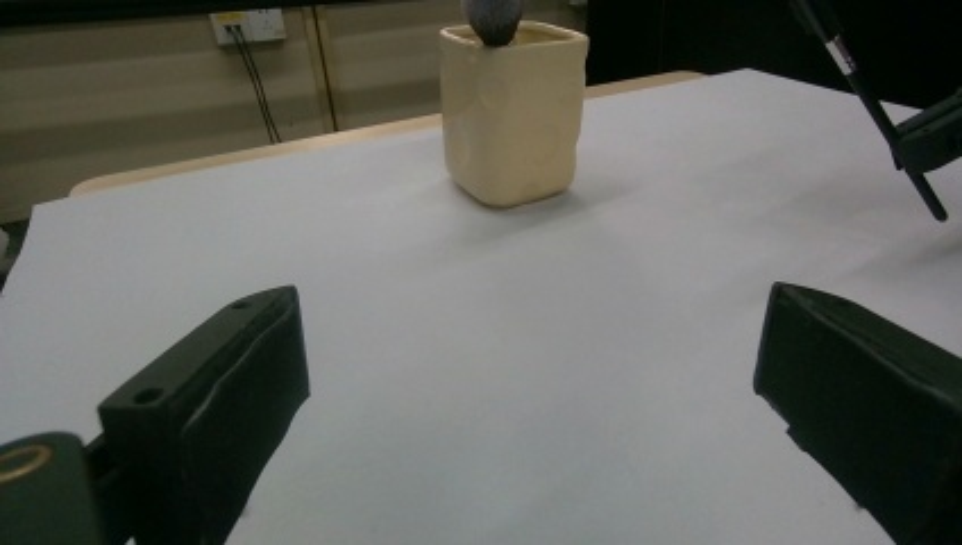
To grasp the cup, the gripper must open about 9.4 cm.
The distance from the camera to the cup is 30.9 cm.
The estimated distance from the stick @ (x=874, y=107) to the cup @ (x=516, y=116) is 19.1 cm.
